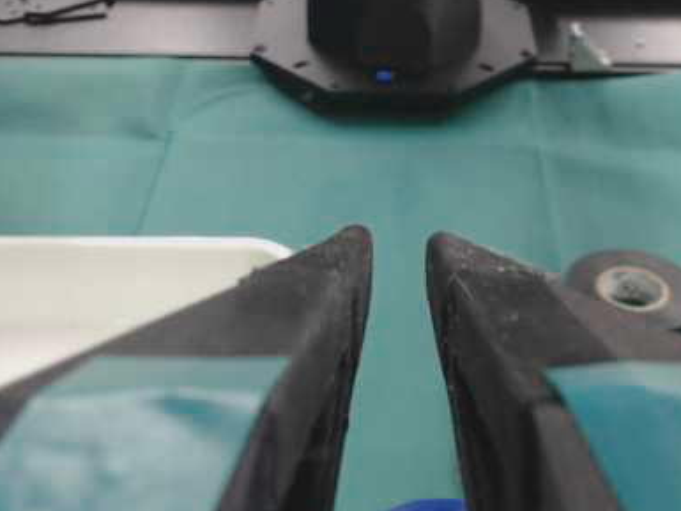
Find the distance between the point at (358, 167) and the camera.

682 mm

Please determine how far apart the point at (117, 389) and the point at (53, 432) are.

6 mm

Find the distance between the point at (628, 154) and the point at (358, 167).

170 mm

